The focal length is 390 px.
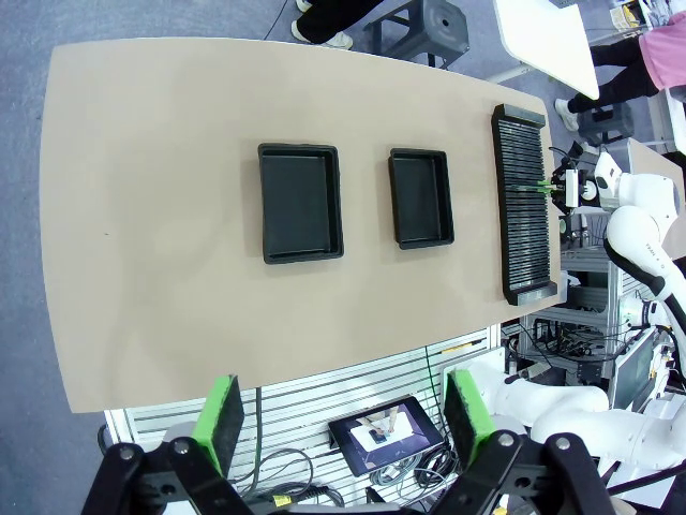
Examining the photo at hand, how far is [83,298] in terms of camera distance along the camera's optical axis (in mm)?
488

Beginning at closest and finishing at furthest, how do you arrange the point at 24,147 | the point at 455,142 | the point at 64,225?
the point at 64,225, the point at 455,142, the point at 24,147

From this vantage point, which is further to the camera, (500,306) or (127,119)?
(500,306)

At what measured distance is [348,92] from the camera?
673 millimetres

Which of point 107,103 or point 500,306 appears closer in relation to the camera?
point 107,103

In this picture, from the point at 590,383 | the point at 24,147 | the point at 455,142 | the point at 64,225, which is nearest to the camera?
the point at 64,225

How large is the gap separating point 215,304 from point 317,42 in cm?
136.0

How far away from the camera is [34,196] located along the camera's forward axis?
1.071 metres

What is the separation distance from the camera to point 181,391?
0.563m

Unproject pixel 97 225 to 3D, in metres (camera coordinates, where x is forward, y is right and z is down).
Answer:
(0.494, -0.368, -0.054)

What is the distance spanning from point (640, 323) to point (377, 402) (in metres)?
1.463

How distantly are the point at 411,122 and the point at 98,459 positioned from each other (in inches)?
64.49

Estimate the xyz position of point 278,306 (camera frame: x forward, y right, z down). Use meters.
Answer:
(0.633, -0.108, 0.073)

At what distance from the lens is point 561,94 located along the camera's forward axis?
2.502 m

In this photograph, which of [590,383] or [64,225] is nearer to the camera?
[64,225]

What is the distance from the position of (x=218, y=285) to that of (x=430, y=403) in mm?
671

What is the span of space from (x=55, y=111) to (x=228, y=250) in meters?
0.372

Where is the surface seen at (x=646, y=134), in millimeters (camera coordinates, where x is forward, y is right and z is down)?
(3489, 3735, -1568)

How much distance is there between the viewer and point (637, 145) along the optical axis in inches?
53.52

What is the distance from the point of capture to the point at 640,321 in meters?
1.451

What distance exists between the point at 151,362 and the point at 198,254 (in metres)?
0.187

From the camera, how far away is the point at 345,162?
2.221ft

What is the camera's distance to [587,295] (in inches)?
79.36
